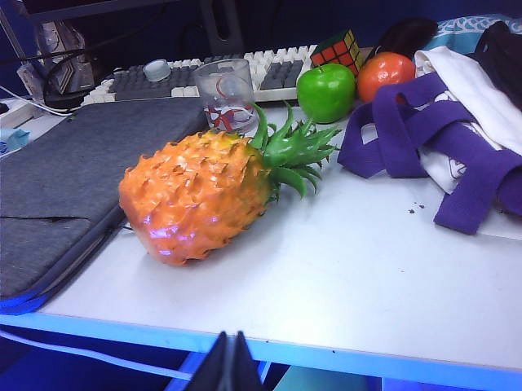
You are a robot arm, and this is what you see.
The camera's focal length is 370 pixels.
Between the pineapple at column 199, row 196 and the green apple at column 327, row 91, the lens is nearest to the pineapple.
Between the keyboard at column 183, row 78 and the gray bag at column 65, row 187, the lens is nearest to the gray bag.
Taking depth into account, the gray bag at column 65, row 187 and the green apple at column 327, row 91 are 35 centimetres apart.
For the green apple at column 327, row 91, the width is 8 centimetres.
